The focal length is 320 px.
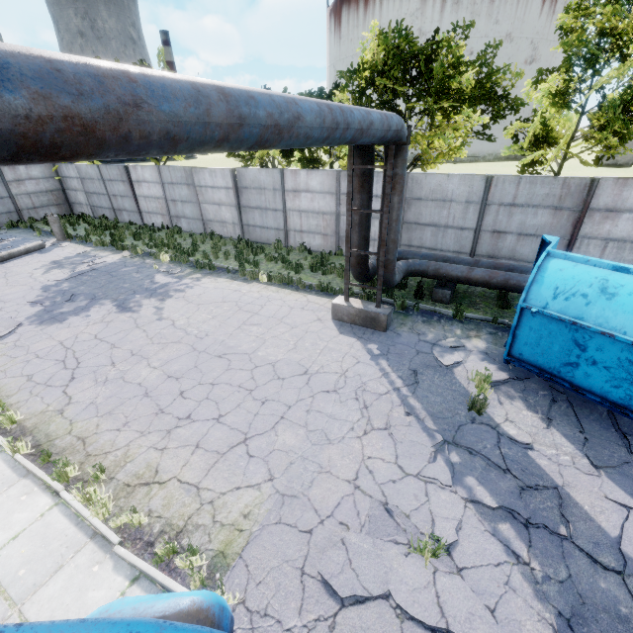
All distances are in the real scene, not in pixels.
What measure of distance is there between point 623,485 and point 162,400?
8464mm

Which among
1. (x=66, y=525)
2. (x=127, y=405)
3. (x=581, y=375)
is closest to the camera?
(x=66, y=525)

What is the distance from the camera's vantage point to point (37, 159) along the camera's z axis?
6.08ft

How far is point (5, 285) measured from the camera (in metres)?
12.8

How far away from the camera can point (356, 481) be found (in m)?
5.19

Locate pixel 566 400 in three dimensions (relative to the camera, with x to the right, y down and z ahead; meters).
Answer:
(5.24, 1.75, 6.64)

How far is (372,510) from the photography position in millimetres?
4703

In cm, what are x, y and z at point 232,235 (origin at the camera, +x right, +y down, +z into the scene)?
(-474, -457, 1795)

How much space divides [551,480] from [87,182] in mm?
28935

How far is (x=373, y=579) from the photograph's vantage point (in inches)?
158

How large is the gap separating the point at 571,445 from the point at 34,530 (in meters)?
8.77

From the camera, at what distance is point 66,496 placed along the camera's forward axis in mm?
4914

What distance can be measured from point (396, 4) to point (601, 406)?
7864cm

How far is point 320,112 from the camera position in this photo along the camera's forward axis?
4.07 metres

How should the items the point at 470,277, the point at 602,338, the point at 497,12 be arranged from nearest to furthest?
the point at 602,338, the point at 470,277, the point at 497,12

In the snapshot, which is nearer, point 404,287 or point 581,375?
point 581,375

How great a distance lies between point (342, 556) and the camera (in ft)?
13.8

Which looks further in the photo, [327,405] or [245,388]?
[245,388]

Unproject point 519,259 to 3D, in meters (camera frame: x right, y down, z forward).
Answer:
(7.45, -2.08, 11.60)

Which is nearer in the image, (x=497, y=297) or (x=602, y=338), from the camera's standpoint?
(x=602, y=338)

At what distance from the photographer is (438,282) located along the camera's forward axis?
10.9m

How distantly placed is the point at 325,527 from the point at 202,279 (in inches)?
419

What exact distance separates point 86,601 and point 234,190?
15.9m
